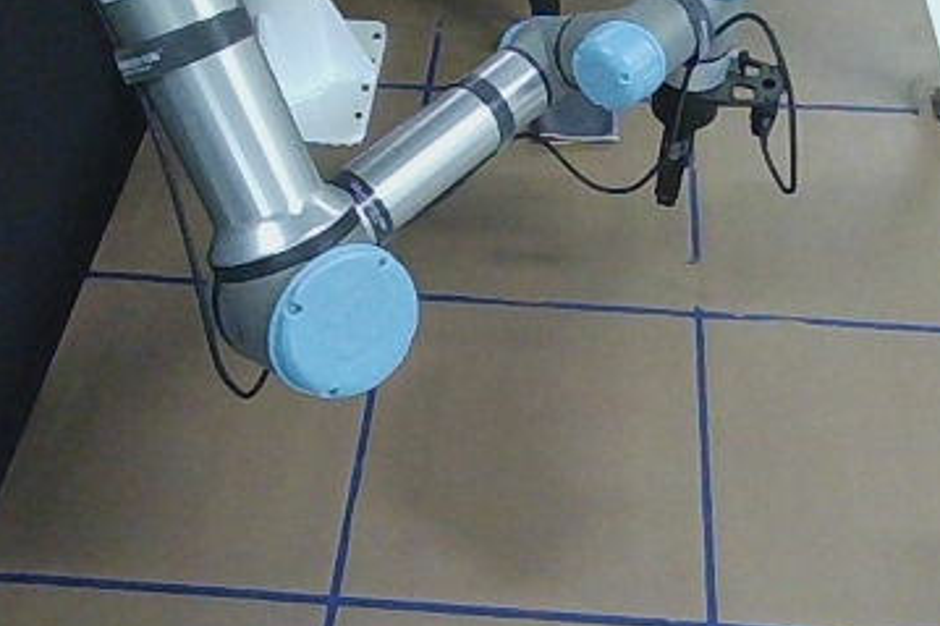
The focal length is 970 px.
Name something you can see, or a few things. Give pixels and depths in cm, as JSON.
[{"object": "pink towel with white edge", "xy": [569, 103], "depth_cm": 97.1}]
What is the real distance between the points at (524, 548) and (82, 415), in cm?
55.1
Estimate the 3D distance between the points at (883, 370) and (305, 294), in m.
0.800
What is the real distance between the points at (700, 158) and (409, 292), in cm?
78.9
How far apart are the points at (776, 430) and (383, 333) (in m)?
0.596
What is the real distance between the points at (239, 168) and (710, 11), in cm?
47.4
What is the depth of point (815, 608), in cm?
101.8
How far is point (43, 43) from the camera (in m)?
1.264
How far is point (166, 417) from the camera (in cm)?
114.8
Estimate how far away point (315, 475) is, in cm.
111.0
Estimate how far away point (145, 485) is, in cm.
109.7
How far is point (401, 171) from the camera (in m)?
0.882
